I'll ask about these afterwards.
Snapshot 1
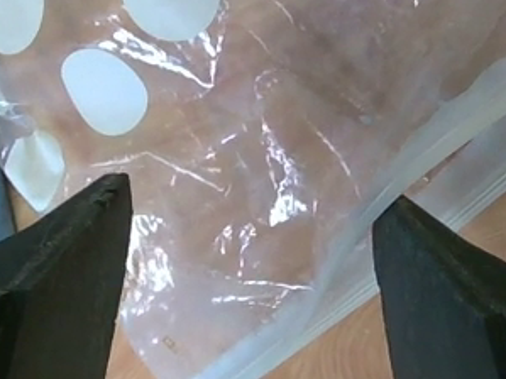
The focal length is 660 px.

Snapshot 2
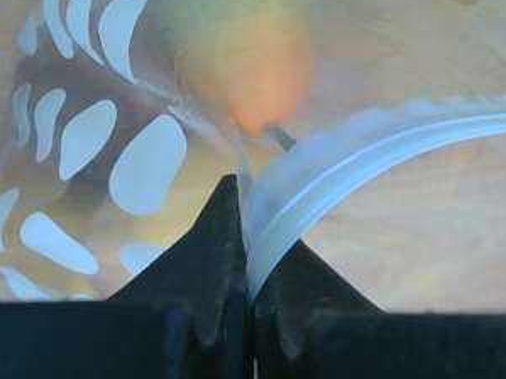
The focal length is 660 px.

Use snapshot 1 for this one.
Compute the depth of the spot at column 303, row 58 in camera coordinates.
6.6 inches

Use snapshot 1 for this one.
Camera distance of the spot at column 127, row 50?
7.5 inches

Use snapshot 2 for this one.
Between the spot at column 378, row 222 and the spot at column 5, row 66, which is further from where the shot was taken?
the spot at column 378, row 222

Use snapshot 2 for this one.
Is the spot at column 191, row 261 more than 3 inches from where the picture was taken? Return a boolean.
true

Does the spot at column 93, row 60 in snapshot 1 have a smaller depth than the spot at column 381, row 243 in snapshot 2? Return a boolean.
true

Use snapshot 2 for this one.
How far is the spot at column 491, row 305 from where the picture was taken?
17.4 inches

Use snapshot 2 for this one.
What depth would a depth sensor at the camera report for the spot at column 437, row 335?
1.4 inches

